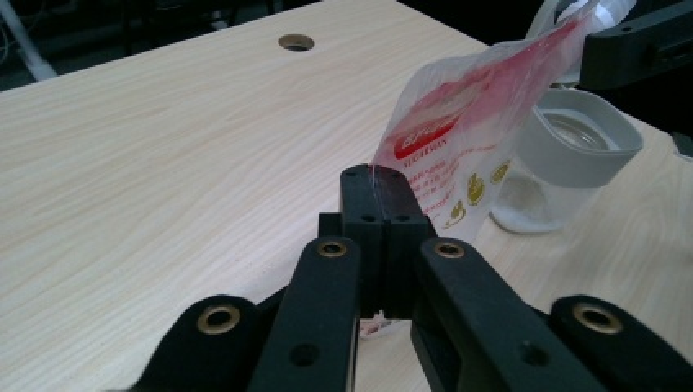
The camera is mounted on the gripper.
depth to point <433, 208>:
6.4 in
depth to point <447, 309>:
2.5 in
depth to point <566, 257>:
12.1 in
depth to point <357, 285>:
2.6 in
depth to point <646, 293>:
11.6 in
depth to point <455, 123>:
5.1 in
